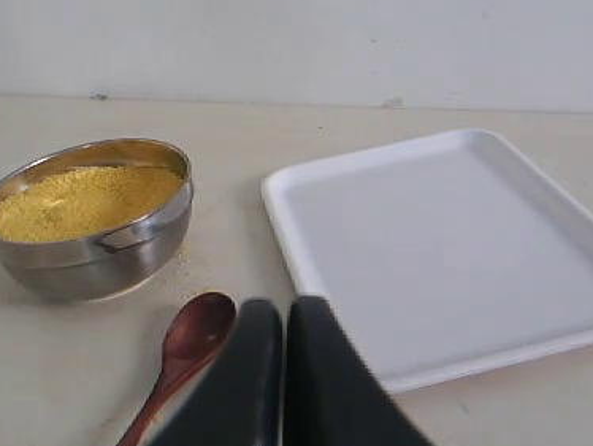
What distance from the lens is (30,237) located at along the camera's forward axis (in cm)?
49.6

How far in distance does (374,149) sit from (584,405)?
0.936 ft

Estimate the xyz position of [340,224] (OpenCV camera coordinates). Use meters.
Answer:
(0.031, 0.001, 0.556)

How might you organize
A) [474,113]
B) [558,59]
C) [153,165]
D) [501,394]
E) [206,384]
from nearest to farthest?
[206,384]
[501,394]
[153,165]
[558,59]
[474,113]

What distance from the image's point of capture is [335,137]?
68.1 cm

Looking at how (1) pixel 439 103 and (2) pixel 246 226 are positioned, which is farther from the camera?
(1) pixel 439 103

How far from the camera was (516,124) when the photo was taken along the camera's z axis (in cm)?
65.5

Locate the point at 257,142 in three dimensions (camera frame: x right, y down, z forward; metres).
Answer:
(-0.035, -0.072, 0.693)

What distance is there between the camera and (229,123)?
0.740 meters

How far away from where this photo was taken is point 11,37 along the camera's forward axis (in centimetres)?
82.0

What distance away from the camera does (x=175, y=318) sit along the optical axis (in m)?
0.483

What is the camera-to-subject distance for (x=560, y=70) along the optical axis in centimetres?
64.1

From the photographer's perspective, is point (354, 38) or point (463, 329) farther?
point (354, 38)

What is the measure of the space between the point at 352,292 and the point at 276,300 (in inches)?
1.87

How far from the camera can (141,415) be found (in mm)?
417

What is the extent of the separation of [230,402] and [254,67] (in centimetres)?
67.6

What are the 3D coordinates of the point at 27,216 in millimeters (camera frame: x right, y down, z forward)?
(-176, -4, 514)

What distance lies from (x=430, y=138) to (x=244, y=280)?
0.691 ft

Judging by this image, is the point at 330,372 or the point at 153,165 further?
the point at 153,165

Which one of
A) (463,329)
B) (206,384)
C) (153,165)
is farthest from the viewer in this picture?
(153,165)

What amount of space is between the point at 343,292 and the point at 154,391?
12.8cm

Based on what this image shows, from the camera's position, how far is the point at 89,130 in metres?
0.765

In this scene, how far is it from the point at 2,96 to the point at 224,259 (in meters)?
0.483
